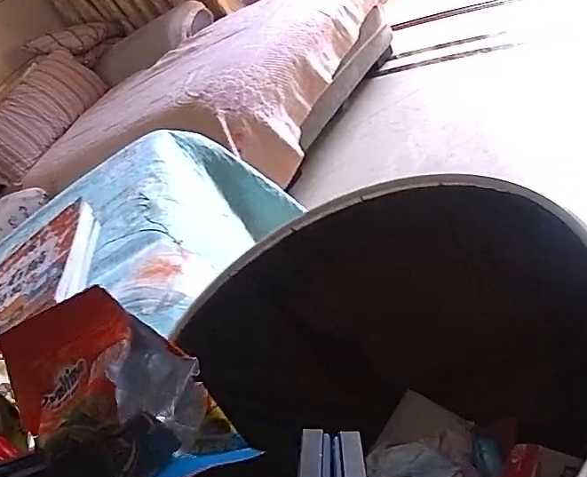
What's the distance from my viewpoint to the spot at column 180, row 122? Answer: Approximately 4.4 ft.
What's the distance from my viewpoint to the spot at column 218, row 83? Answer: Approximately 4.4 ft.
What's the distance from my viewpoint to the spot at column 360, row 280? Answer: Approximately 0.9 ft.
